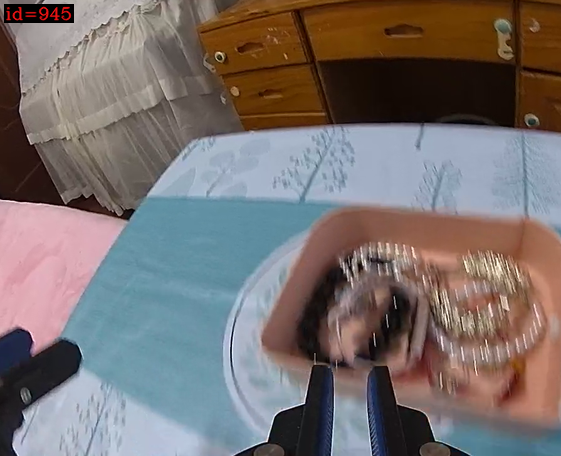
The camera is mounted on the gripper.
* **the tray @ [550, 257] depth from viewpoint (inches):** 6.6
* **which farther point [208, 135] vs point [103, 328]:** point [208, 135]
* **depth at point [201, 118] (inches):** 46.8
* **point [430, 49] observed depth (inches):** 28.2
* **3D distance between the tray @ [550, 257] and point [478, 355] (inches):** 2.6
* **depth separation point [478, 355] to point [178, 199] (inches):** 9.4
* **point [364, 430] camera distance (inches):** 6.9
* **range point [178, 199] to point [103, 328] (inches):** 6.2
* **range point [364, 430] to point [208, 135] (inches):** 45.5
